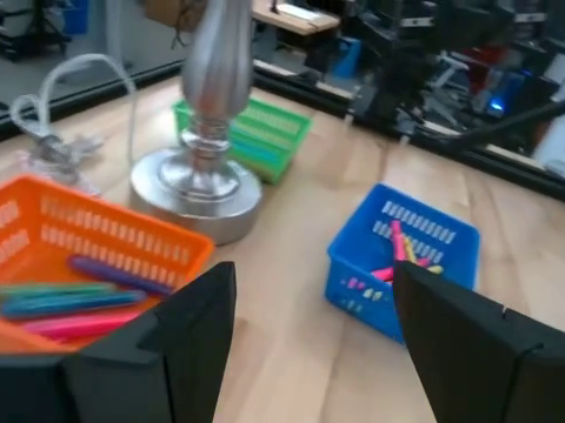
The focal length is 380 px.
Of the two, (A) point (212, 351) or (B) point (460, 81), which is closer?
(A) point (212, 351)

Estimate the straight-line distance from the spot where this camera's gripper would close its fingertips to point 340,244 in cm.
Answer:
22.0

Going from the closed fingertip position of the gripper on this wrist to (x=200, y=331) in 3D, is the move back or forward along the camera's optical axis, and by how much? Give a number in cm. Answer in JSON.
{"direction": "back", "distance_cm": 3.7}

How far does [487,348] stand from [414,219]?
34.3cm

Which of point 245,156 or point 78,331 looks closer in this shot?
point 78,331

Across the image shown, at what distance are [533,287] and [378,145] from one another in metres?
0.327

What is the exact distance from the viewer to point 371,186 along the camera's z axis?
0.525m

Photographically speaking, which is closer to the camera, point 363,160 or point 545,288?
point 545,288

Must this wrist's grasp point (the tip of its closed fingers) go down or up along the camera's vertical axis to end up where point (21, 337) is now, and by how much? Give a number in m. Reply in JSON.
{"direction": "down", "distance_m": 0.041}

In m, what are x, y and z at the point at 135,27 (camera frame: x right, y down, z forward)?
(-1.251, -1.572, 3.244)

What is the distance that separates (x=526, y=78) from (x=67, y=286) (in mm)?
4195

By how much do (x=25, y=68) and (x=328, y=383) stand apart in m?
2.804

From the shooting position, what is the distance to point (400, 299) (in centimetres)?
10.0

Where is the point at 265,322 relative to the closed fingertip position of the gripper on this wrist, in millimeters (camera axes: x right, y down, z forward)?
(-23, 66, 184)

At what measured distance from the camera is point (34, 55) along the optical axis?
2480mm

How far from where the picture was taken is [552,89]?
3.352 metres

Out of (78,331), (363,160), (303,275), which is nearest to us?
(78,331)

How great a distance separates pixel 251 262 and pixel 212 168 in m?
0.094

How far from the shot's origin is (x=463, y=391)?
0.073 metres

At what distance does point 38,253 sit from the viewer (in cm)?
28.7

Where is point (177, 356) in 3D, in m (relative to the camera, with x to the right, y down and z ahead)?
(-0.017, 0.024, 0.062)

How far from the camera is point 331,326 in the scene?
0.307 meters

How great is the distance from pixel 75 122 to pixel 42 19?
2.615 metres

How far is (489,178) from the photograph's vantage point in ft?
2.188

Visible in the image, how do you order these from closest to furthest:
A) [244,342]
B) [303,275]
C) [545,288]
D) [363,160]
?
[244,342] < [303,275] < [545,288] < [363,160]

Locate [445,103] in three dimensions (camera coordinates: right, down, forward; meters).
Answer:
(1.620, -1.071, 3.779)

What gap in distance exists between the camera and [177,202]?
332 millimetres
